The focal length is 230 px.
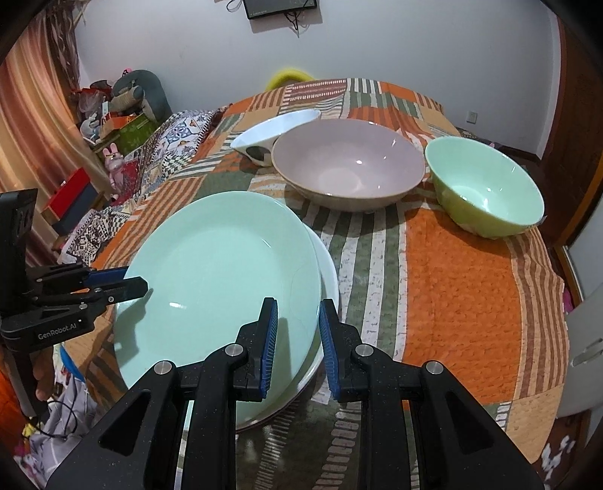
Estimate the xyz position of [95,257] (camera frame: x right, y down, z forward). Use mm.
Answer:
(-647, 20, 549)

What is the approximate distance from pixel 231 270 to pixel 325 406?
0.384 feet

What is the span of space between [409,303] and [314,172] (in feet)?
0.610

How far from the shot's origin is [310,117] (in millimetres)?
327

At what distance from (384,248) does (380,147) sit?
0.138m

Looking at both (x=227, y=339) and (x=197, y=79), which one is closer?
(x=227, y=339)

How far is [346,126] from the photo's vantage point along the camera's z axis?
10.15 inches

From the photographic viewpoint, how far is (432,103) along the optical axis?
20.05 inches

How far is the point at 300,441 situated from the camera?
107mm

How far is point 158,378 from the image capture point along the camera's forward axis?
0.058 meters

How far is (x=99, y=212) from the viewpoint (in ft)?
2.142

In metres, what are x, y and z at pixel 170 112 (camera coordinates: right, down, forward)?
(-0.937, -1.047, 1.344)

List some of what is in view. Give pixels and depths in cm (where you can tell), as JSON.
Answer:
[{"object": "white plate", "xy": [326, 271]}, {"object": "mint green plate", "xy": [218, 271], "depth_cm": 17.4}, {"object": "patchwork-covered table", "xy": [452, 283], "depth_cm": 15.3}]

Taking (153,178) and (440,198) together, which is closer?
(440,198)

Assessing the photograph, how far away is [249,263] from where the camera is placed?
16.7 cm

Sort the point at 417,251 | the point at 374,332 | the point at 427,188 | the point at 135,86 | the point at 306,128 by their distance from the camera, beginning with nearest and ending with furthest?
the point at 374,332 → the point at 417,251 → the point at 427,188 → the point at 306,128 → the point at 135,86

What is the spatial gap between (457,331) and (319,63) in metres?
1.511

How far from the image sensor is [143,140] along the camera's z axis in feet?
3.949
